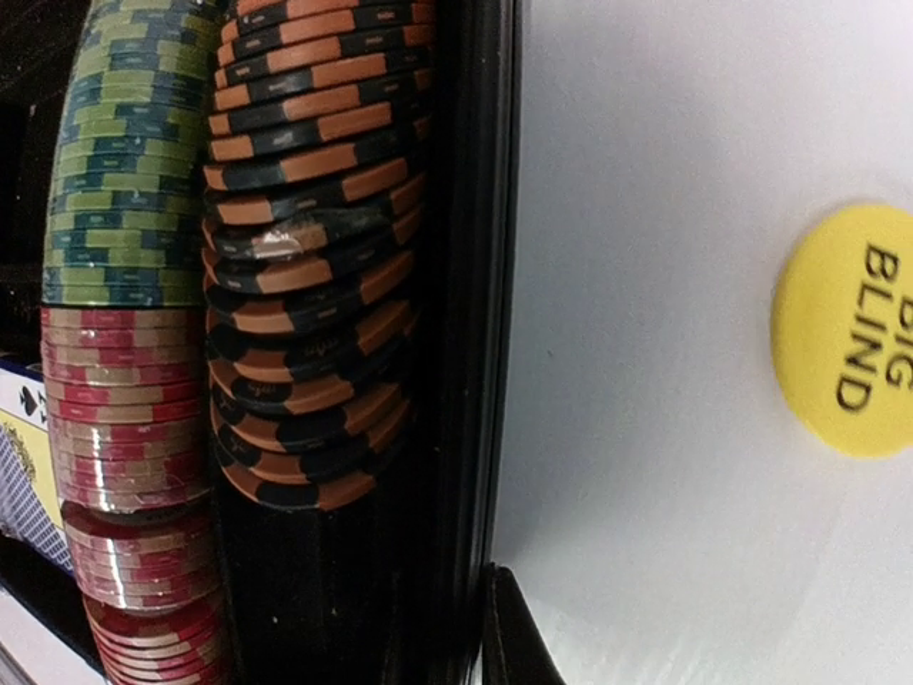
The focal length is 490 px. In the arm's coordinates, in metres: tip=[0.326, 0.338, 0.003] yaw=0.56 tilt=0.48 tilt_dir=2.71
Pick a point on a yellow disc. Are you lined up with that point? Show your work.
Yellow disc: at (842, 320)
Spot straight below the gripper: (443, 593)
Gap right in the picture ~ 0.079 m
Gap up in the picture ~ 0.056 m
Picture right, in the arm's axes = (cos(yaw), sin(yaw)) = (cos(0.56), sin(0.56)) = (0.847, 0.531)
Picture up, in the arm's axes = (-sin(yaw), cos(yaw)) = (-0.531, 0.847)
Move = gap right * picture right + gap up * picture up = 0.079 * (0.847, 0.531) + 0.056 * (-0.531, 0.847) = (0.037, 0.089) m
Goal = tip + move = (0.326, 0.338) + (0.037, 0.089) = (0.363, 0.427) m
Length of the move = sqrt(0.037**2 + 0.089**2) = 0.096 m
Lined up (within 0.02 m)? 0.096 >= 0.02, so no
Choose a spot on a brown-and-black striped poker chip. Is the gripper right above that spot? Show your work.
Brown-and-black striped poker chip: at (311, 310)
Spot straight below the gripper: (443, 593)
Gap right in the picture ~ -0.006 m
Gap up in the picture ~ 0.058 m
Picture right, in the arm's axes = (cos(yaw), sin(yaw)) = (cos(0.56), sin(0.56)) = (0.847, 0.531)
Picture up, in the arm's axes = (-sin(yaw), cos(yaw)) = (-0.531, 0.847)
Move = gap right * picture right + gap up * picture up = -0.006 * (0.847, 0.531) + 0.058 * (-0.531, 0.847) = (-0.036, 0.046) m
Goal = tip + move = (0.326, 0.338) + (-0.036, 0.046) = (0.290, 0.384) m
Length of the move = sqrt((-0.036)**2 + 0.046**2) = 0.058 m
Lined up (within 0.02 m)? 0.058 >= 0.02, so no
